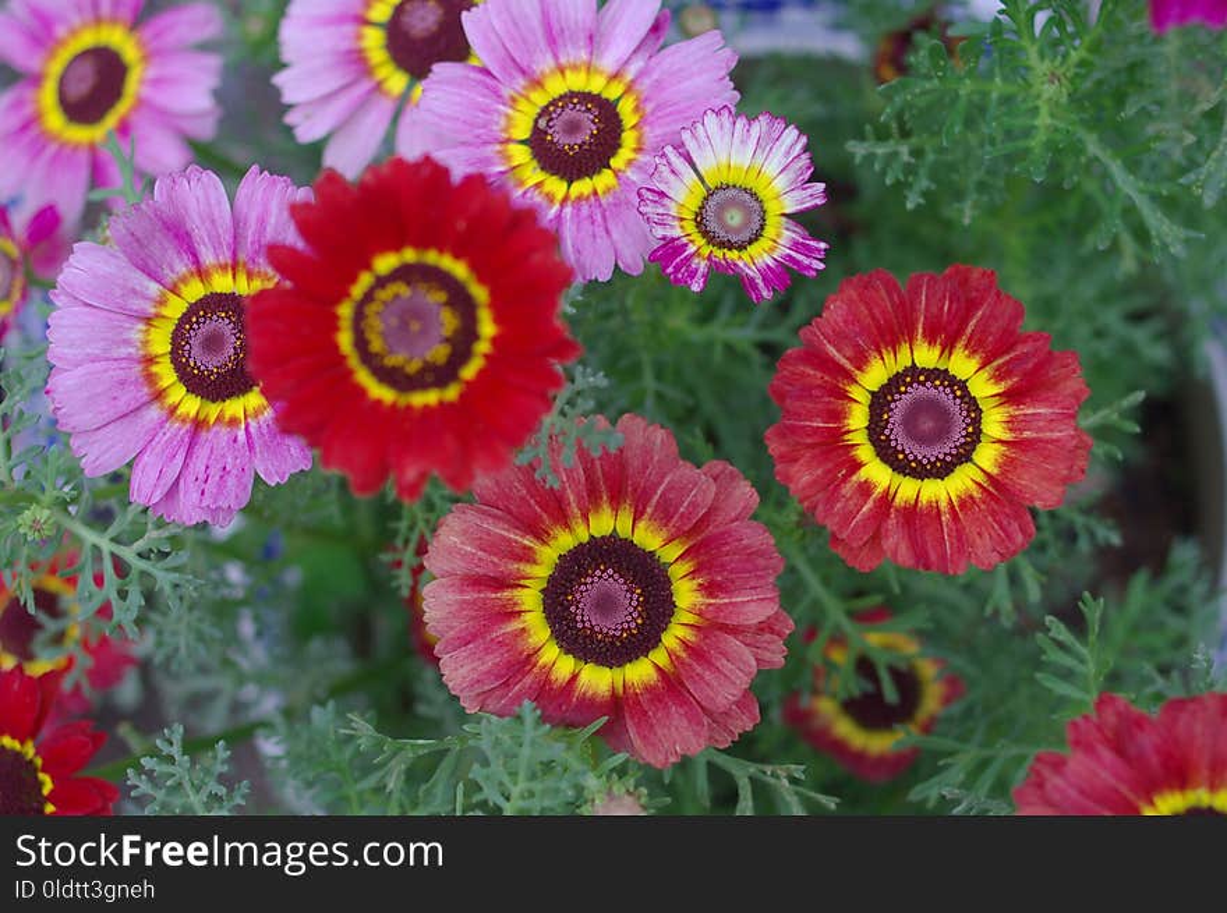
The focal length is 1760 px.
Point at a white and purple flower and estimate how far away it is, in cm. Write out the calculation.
Position in the image: (734, 204)
Edges: (724, 108), (756, 303)
Apparent size = √((756 - 724)² + (303 - 108)²) = 198 px
Actual size ≈ 3.0 cm
Distance = focal length · actual size / apparent size = 1760 · 3.0 / 198 = 26.7 cm
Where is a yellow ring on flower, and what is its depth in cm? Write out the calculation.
Position in the image: (591, 669)
Edges: (561, 683), (649, 524)
Apparent size = √((649 - 561)² + (683 - 524)²) = 182 px
Actual size ≈ 3.0 cm
Distance = focal length · actual size / apparent size = 1760 · 3.0 / 182 = 29.0 cm
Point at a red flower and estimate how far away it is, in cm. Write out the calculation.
Position in the image: (611, 597)
Edges: (427, 569), (789, 619)
Apparent size = √((789 - 427)² + (619 - 569)²) = 365 px
Actual size ≈ 6.0 cm
Distance = focal length · actual size / apparent size = 1760 · 6.0 / 365 = 28.9 cm
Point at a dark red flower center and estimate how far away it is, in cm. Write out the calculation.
Position in the image: (608, 601)
Edges: (550, 629), (668, 572)
Apparent size = √((668 - 550)² + (629 - 572)²) = 131 px
Actual size ≈ 2.2 cm
Distance = focal length · actual size / apparent size = 1760 · 2.2 / 131 = 29.6 cm
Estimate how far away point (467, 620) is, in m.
0.283
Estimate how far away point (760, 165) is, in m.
0.273
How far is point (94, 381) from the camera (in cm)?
28.3
